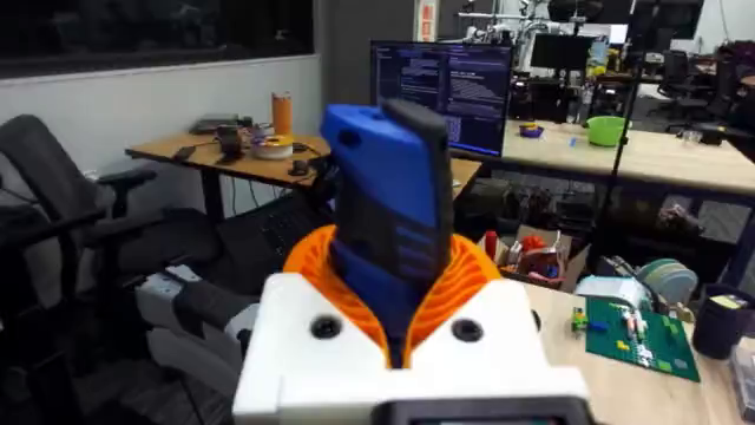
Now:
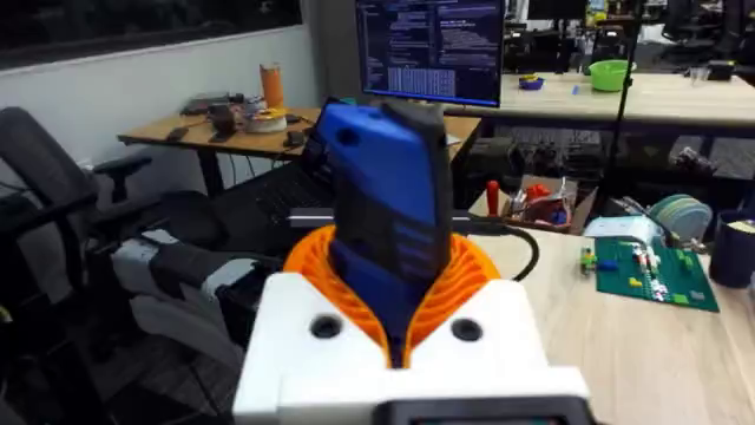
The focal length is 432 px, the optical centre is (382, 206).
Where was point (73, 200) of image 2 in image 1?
[81, 215]
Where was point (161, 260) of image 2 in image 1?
[185, 298]
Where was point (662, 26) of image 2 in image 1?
[658, 85]
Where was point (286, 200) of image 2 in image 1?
[291, 231]
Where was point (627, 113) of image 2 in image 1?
[621, 170]
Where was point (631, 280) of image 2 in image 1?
[619, 343]
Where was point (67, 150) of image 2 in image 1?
[74, 159]
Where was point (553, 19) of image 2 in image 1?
[555, 68]
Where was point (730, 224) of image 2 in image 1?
[713, 298]
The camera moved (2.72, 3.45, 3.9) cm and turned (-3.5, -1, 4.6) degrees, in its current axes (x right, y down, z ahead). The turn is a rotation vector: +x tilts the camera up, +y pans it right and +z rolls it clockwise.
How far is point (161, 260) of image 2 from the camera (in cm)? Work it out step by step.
Match in image 1: (185, 298)
Lens distortion: small
With the camera's turn undone = (185, 298) rotated by (3.5, 1, -4.6) degrees = (203, 285)
Parallax in x = 203 - 161 = 42 px
Pixels from centre = 203 - 382 = -179 px
Depth = (focal length × move right - pixels from centre × move ahead) / parallax = (432 × 2.72 - (-179) × 3.9) / 42 = (1175.04 - (-698.1)) / 42 = 1873.14 / 42 = 44.6 cm
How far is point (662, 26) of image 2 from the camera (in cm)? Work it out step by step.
Match in image 1: (658, 85)
Lens distortion: small
With the camera's turn undone = (658, 85) rotated by (3.5, 1, -4.6) degrees = (663, 31)
Parallax in y = 31 - 26 = 5 px, too small to triangulate
Depth ≈ 575.5 cm
